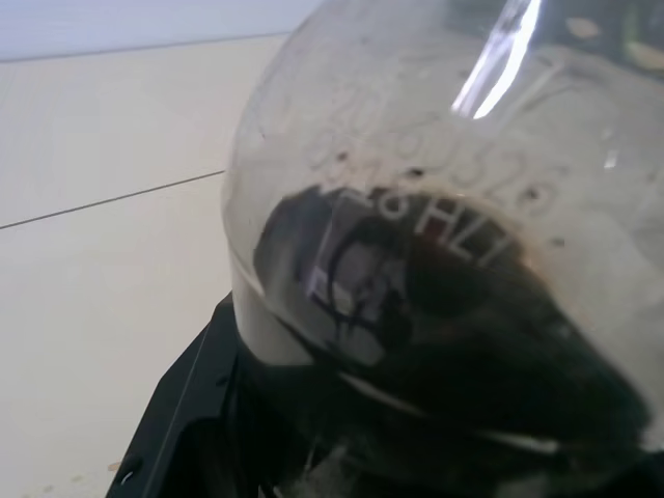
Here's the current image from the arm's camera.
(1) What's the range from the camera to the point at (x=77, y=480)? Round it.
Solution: Roughly 13 cm from the viewpoint.
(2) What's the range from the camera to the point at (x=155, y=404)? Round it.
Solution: Roughly 7 cm from the viewpoint.
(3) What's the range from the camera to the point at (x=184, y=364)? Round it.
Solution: Roughly 7 cm from the viewpoint.
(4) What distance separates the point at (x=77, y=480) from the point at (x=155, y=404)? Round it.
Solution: The distance is about 10 cm.
